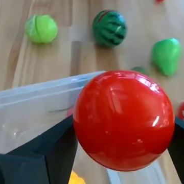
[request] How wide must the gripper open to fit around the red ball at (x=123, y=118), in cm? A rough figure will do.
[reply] About 5 centimetres.
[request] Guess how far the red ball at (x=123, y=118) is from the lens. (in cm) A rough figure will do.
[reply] It's about 7 centimetres away.
